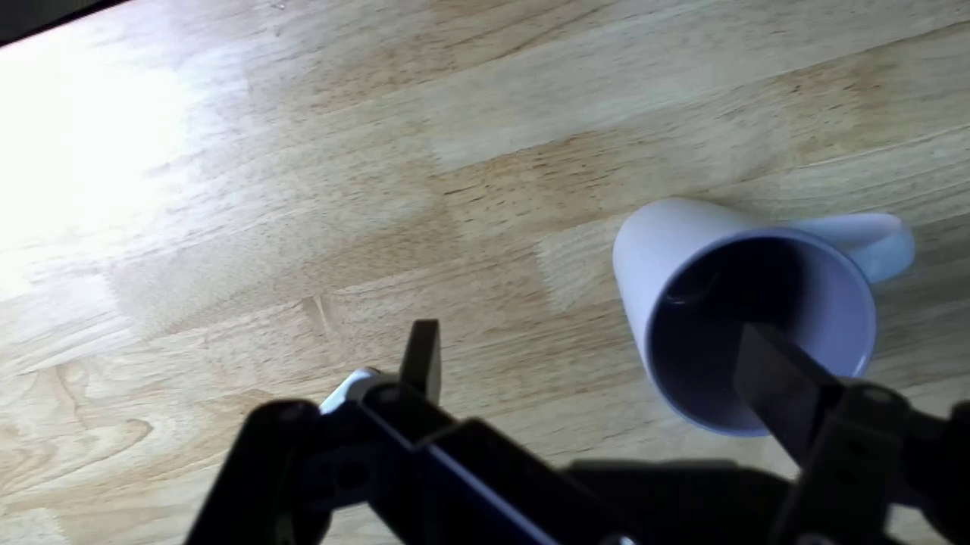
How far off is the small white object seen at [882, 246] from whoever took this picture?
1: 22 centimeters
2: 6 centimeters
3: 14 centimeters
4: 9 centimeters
1
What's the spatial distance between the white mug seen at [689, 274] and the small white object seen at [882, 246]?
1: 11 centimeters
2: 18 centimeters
1
